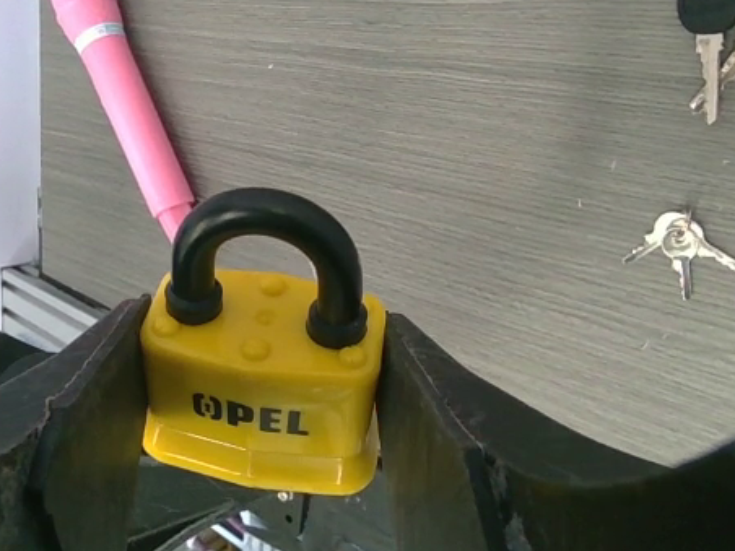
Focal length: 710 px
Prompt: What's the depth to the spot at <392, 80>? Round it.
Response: Approximately 38 centimetres.

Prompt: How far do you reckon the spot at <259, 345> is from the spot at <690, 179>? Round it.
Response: Approximately 25 centimetres.

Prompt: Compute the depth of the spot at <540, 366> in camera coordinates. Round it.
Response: Approximately 37 centimetres.

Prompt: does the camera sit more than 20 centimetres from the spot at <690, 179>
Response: Yes.

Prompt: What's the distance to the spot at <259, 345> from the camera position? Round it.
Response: Approximately 12 centimetres.

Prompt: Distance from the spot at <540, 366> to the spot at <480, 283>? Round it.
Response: Approximately 5 centimetres.

